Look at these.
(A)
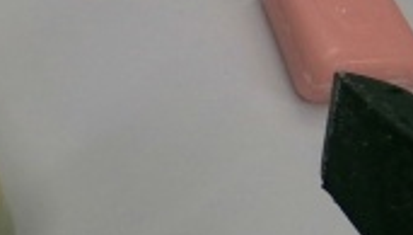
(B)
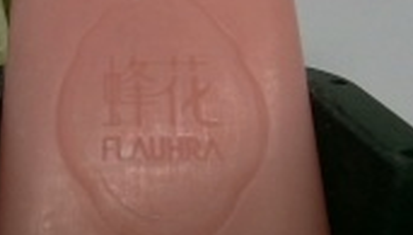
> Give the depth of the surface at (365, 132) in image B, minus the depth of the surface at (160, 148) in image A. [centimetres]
-13.9
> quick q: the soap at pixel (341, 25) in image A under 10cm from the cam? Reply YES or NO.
NO
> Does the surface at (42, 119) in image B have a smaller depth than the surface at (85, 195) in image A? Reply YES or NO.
YES
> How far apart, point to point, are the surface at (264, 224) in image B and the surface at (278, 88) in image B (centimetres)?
2.1
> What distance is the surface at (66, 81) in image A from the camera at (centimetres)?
23.0
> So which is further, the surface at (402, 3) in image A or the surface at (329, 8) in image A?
surface at (402, 3) in image A
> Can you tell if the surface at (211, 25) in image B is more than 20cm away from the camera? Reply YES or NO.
NO
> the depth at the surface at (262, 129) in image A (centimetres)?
23.7
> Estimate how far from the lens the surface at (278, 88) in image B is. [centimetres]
8.6
